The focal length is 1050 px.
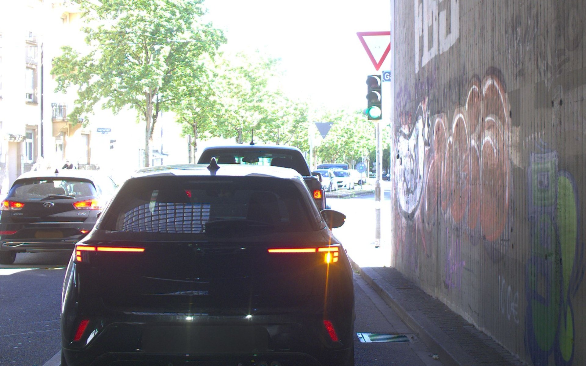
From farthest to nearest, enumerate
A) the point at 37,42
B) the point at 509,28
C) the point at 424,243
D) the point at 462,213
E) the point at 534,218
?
the point at 37,42
the point at 424,243
the point at 462,213
the point at 509,28
the point at 534,218

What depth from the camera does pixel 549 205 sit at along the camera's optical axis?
278 inches

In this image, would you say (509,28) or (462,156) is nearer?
(509,28)

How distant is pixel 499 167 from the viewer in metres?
8.62

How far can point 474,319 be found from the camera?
9.72m

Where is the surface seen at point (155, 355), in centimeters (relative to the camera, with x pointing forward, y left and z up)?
(562, 73, -94)

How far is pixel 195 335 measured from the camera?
573cm

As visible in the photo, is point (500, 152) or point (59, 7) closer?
point (500, 152)

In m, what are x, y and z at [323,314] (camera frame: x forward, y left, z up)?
(5.90, -0.19, -0.76)

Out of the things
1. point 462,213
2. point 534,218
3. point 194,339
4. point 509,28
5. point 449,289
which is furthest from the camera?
point 449,289

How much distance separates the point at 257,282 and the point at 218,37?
51.3m

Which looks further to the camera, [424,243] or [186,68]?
[186,68]

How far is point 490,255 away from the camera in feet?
29.5

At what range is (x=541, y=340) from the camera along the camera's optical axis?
730 centimetres

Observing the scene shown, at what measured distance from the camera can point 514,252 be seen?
8042 millimetres

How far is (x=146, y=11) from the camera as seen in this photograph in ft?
172

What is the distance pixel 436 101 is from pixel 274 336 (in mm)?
6325

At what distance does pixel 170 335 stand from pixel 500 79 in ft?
13.2

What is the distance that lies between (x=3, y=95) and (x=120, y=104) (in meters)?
7.84

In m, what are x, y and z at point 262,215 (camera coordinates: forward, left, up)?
(6.08, 0.17, -0.21)

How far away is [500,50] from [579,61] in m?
2.25

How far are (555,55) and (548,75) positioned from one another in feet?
0.46

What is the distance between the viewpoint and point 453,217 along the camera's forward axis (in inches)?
425
